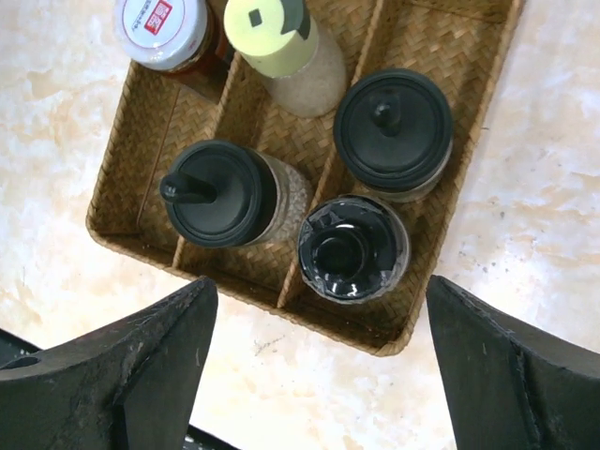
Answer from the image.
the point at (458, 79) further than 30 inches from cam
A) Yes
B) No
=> B)
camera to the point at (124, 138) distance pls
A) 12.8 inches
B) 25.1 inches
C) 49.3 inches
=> A)
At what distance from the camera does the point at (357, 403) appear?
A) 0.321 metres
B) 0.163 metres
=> A)
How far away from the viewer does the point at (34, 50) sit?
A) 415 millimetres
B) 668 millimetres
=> A)
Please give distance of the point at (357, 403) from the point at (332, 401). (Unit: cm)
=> 2.1 centimetres.
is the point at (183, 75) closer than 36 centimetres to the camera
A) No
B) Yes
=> B)
